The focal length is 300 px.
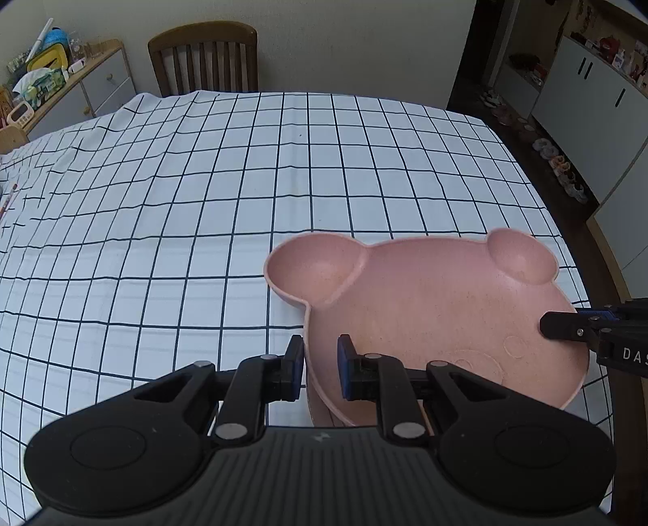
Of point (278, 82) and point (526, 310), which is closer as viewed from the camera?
point (526, 310)

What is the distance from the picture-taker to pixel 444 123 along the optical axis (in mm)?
416

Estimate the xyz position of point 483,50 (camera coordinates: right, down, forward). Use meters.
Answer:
(1.526, -2.051, 1.970)

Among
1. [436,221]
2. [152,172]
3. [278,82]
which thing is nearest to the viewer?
[436,221]

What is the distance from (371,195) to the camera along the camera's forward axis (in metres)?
0.318

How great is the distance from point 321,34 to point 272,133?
0.787 meters

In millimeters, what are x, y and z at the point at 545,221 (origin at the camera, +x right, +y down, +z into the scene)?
(300, -64, 319)

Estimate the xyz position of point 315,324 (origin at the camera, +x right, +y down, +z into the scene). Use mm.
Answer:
(-3, 32, 174)

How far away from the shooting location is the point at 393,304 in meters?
0.198

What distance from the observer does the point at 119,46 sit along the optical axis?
2.278 ft

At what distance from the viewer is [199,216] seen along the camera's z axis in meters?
0.293

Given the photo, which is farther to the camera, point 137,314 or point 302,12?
point 302,12

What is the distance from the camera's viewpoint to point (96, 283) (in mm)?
246

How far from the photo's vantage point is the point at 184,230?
0.928 ft

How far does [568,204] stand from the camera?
1.466 m

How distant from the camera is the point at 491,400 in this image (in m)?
0.066

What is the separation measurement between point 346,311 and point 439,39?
1.156 m

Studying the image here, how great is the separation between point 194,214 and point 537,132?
8.404 ft

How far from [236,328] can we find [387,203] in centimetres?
19.8

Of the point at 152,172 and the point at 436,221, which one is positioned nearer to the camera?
the point at 436,221

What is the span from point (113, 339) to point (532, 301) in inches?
13.95

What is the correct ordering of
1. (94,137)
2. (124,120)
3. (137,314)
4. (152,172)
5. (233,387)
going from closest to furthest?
(233,387) → (137,314) → (152,172) → (94,137) → (124,120)

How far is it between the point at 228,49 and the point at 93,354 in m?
1.001
